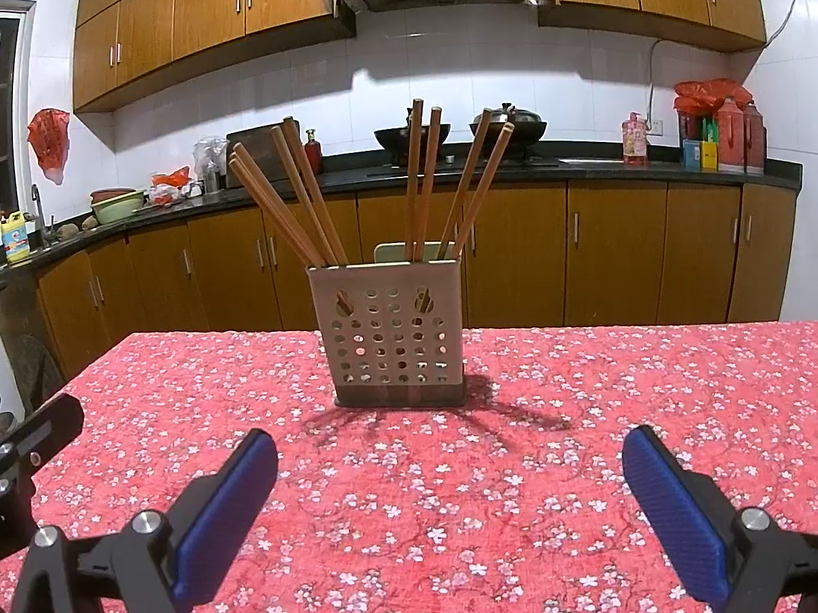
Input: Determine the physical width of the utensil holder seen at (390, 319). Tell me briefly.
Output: Around 4.9in, I'd say.
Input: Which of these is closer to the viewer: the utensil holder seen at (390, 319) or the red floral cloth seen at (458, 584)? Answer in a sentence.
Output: The red floral cloth is closest.
